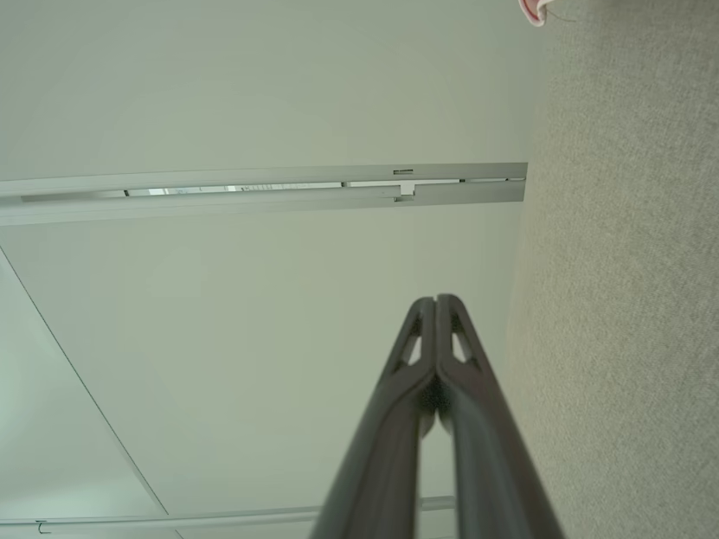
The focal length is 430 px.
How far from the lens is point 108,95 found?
2.252 feet

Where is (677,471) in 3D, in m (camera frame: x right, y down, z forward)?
(0.148, 0.095, 0.177)

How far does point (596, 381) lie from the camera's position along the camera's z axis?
0.25m

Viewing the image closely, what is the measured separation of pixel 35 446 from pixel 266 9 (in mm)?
1056

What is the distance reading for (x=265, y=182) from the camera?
751 mm

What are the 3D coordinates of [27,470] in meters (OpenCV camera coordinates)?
(-0.777, 0.473, 1.085)

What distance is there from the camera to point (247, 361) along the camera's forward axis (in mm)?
930

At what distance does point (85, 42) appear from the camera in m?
0.65

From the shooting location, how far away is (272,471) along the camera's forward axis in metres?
1.11

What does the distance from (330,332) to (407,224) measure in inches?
11.07

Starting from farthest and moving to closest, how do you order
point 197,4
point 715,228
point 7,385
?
1. point 7,385
2. point 197,4
3. point 715,228

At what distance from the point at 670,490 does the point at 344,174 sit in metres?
0.64

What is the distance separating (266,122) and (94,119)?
0.840 feet

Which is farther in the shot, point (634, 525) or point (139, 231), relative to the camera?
point (139, 231)

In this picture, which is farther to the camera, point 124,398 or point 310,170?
point 124,398

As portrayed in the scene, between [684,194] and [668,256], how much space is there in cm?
3.0

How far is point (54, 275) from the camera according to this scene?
32.56 inches

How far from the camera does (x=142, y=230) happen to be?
2.579 feet

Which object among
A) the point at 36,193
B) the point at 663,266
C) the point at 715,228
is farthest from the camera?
the point at 36,193

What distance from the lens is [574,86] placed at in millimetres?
273

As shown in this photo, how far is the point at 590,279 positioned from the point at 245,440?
98.3 centimetres

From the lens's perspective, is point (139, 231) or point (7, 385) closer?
point (139, 231)

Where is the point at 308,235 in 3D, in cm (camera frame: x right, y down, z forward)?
(-8.9, -6.0, 79.4)
